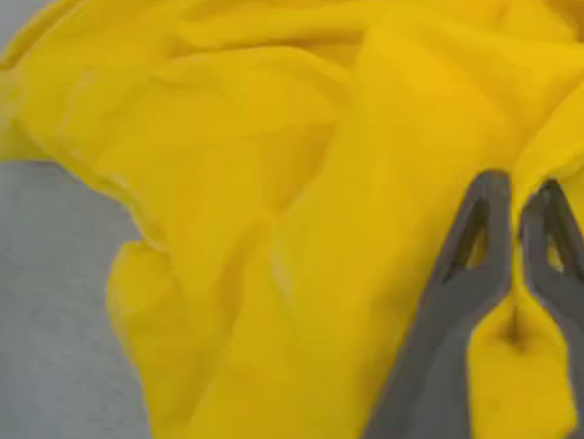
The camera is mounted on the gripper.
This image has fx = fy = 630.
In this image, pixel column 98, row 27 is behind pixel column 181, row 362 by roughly four inches.
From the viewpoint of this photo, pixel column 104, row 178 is ten inches away.
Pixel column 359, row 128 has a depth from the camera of five inches.
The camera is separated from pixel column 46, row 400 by thirteen inches.
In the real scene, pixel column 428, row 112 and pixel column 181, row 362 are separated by four inches, point to point.
